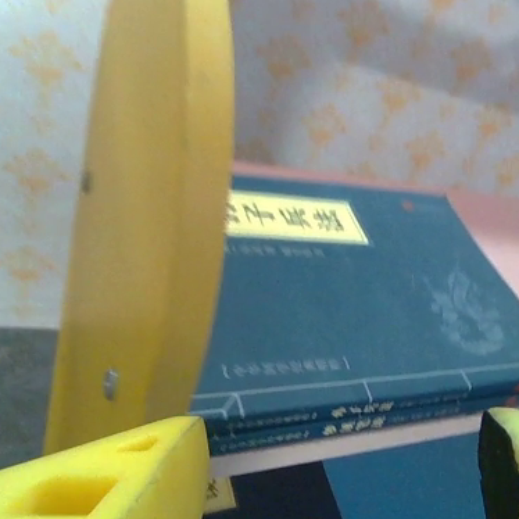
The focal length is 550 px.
**Sliding the book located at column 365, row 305 straight sideways out of the frame, which way is the shorter trip, left or right?
A. left
B. right**
B

**Which side edge, right or left, would the book leave the frame through if it took the shortest horizontal path out?
A. right
B. left**
A

